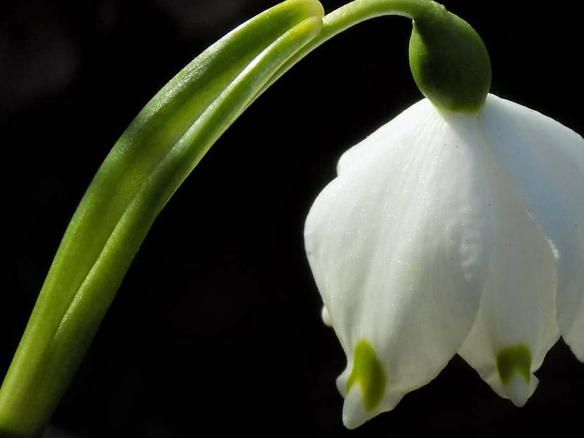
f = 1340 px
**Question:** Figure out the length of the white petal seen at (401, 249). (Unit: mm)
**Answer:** My estimate is 21mm.

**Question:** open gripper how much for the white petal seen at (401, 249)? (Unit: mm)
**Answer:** Roughly 12mm.

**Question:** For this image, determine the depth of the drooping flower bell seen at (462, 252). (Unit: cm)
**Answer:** Roughly 8.6cm.

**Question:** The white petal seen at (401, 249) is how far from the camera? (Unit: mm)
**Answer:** Maybe 88mm.

